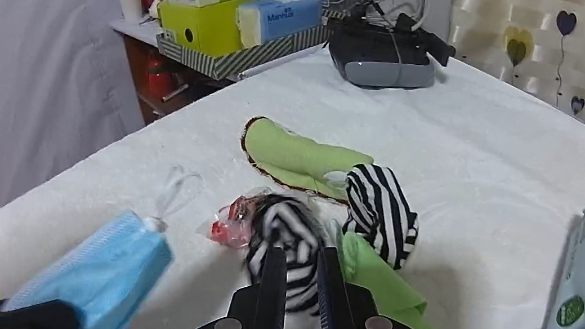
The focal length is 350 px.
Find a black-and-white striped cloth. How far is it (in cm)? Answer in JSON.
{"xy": [379, 214], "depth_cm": 21.0}
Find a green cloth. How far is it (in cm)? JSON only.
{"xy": [289, 158], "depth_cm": 26.9}
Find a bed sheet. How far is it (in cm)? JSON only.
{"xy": [498, 173], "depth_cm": 30.6}
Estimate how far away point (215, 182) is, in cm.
30.7
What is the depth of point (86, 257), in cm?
12.6
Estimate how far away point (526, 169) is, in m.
0.309
